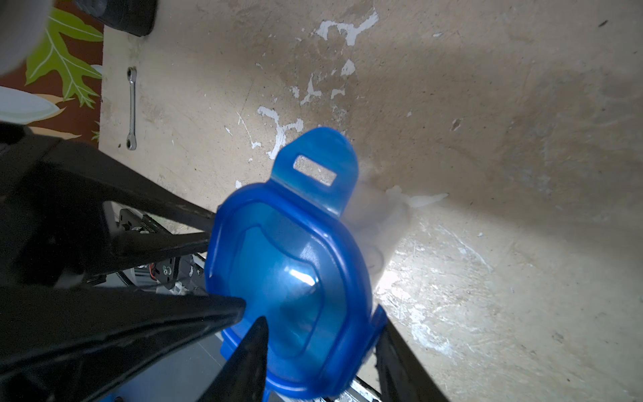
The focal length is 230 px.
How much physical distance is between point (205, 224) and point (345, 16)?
0.222 metres

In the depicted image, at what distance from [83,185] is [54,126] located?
0.630 m

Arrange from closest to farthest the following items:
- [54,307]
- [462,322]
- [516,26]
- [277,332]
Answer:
1. [54,307]
2. [277,332]
3. [516,26]
4. [462,322]

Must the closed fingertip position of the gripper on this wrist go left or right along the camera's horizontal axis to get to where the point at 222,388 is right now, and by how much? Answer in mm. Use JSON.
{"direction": "left", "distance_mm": 27}

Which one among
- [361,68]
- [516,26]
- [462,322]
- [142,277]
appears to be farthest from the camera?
[142,277]

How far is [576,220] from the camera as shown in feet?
0.506

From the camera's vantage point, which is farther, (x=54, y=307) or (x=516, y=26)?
(x=516, y=26)

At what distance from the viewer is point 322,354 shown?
0.085 metres

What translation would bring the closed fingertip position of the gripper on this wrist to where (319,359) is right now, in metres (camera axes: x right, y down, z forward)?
(-0.001, 0.006, -0.009)

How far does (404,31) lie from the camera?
0.644 ft

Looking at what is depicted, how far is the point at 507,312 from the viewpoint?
0.176m

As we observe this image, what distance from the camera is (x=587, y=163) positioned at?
0.491ft

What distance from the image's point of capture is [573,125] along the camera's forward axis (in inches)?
5.96

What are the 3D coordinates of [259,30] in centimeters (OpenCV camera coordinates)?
(-7.2, -19.0, 27.1)

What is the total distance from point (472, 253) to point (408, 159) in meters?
0.088

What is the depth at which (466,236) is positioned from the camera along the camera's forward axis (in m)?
0.185

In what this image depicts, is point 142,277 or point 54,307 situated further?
point 142,277

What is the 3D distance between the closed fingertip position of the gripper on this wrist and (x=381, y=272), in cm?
14.1

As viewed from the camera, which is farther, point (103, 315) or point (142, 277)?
point (142, 277)

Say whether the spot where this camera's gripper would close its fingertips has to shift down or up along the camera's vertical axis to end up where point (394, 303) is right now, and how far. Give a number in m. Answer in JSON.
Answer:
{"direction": "down", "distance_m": 0.042}

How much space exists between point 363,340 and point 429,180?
0.155 metres

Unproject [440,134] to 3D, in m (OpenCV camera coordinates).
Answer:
(0.101, -0.051, 0.189)

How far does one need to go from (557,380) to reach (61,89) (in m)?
0.856

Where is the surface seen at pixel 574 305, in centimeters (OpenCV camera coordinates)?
(17.8, 6.9, 15.8)

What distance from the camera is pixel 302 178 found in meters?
0.084

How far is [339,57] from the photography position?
22.6cm

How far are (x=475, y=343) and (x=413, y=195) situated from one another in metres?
0.125
